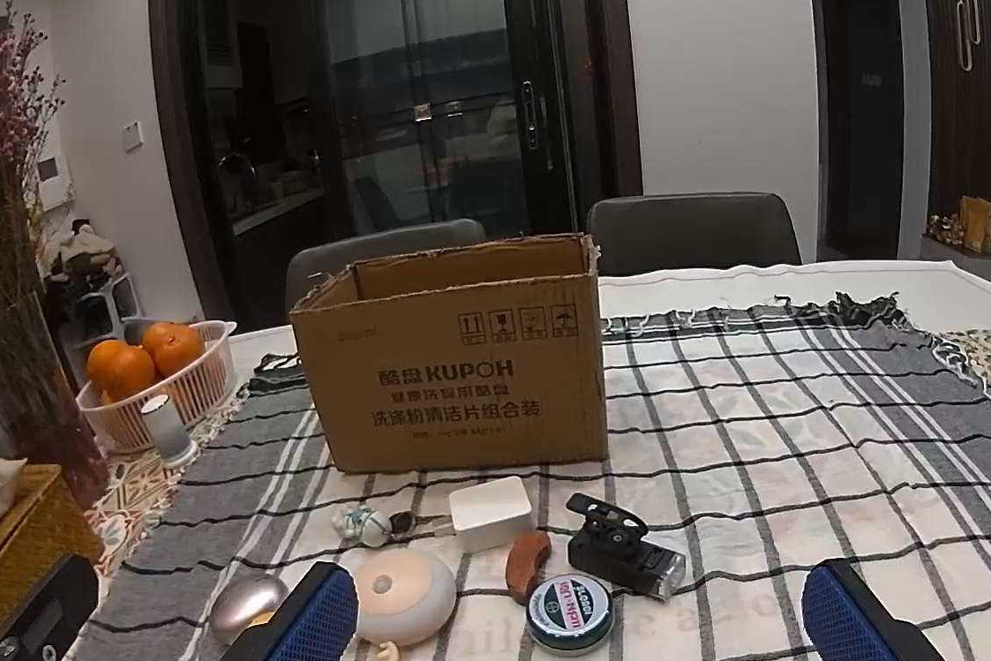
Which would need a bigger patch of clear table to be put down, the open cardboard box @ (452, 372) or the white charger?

the open cardboard box

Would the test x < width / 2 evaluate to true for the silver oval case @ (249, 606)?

yes

